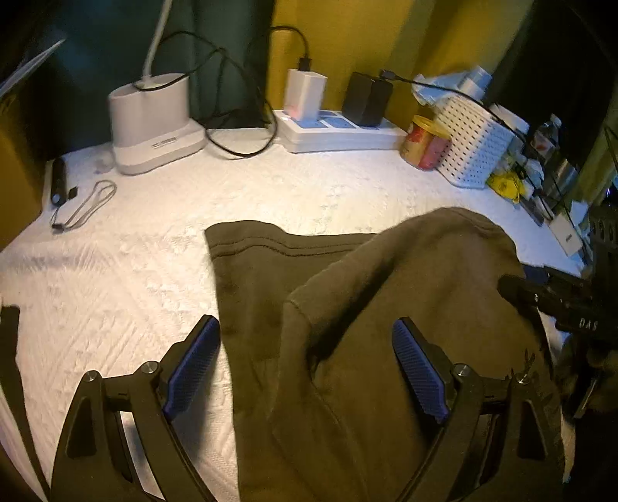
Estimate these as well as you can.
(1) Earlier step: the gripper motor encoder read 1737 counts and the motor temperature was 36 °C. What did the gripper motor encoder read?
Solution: The gripper motor encoder read 1737 counts.
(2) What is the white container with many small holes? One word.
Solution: Basket
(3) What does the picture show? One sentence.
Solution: A gripper is held over a partly folded olive-brown piece of fabric on a white-covered table, with chargers, cables and a white basket at the back.
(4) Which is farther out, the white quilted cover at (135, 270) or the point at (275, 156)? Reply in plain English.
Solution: Farther: the point at (275, 156)
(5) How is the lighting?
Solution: The lighting is uneven, with a bright white tabletop and darker areas around the edges.
